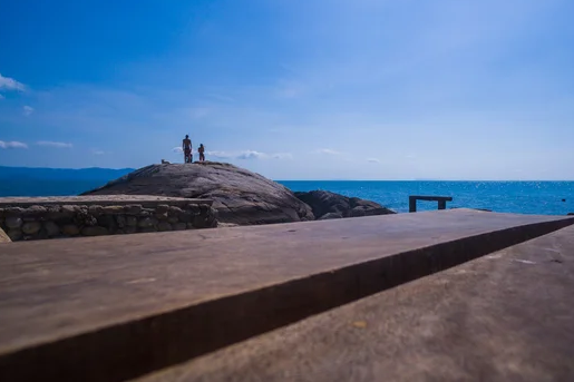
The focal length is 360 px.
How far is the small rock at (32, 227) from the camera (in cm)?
524.2
